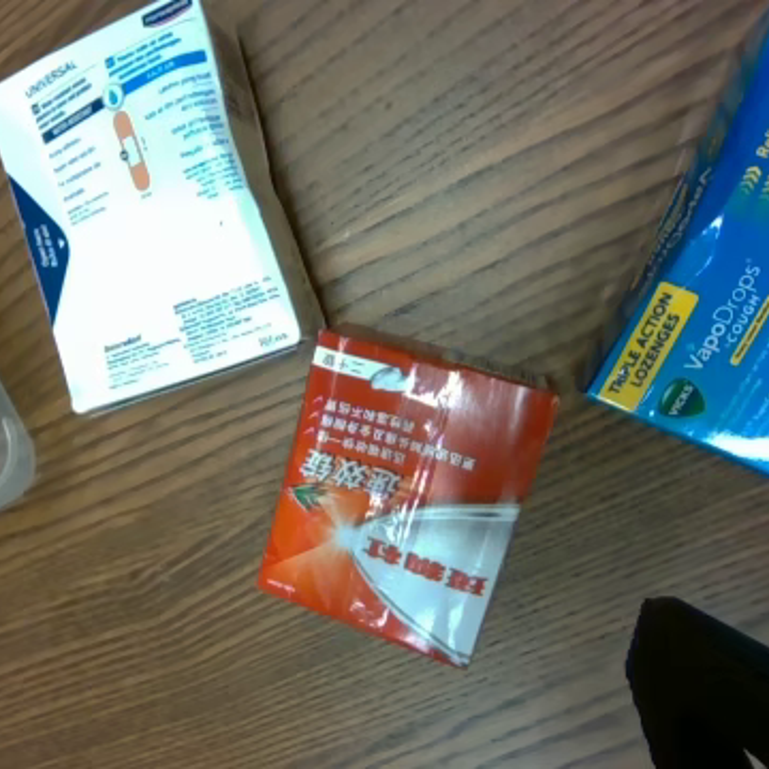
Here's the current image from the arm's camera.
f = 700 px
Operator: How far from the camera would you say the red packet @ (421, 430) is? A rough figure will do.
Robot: I'd estimate 20 centimetres.
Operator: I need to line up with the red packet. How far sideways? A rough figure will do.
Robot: Looks like 4 centimetres right.
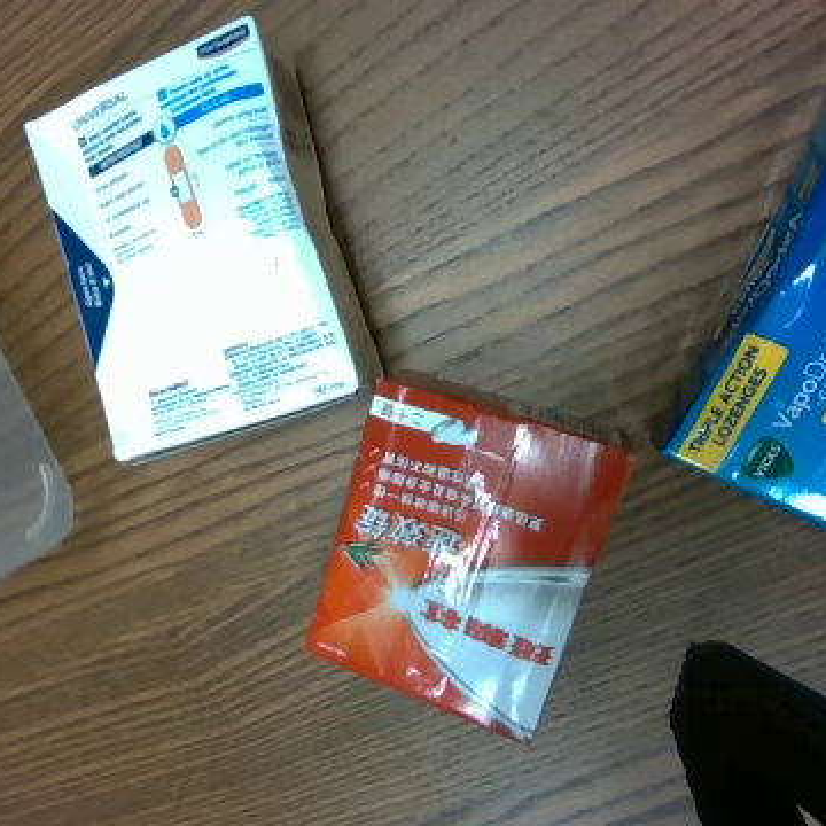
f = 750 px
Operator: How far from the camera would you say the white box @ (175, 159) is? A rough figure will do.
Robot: I'd estimate 21 centimetres.
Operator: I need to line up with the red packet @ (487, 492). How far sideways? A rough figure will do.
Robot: Looks like 5 centimetres right.
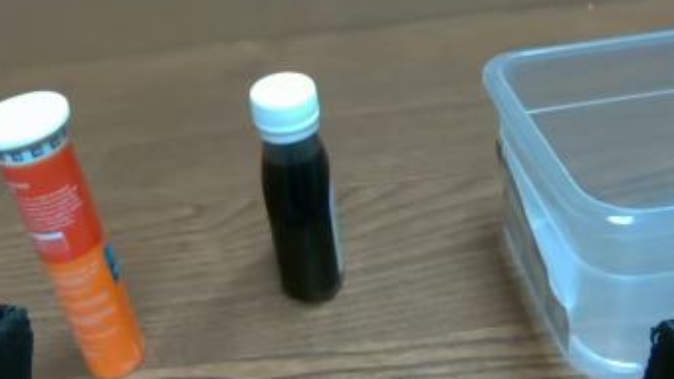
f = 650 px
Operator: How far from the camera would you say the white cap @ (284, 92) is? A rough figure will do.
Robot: I'd estimate 28 centimetres.
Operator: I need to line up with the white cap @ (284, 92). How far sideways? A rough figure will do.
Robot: Looks like 2 centimetres left.
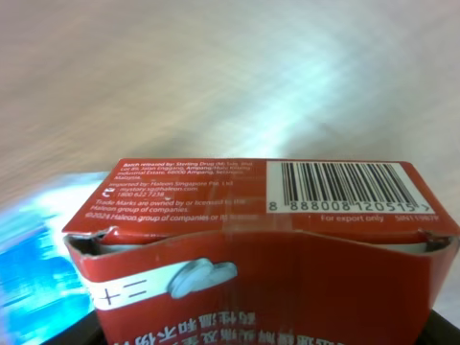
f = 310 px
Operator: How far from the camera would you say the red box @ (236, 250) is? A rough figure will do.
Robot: I'd estimate 6 centimetres.
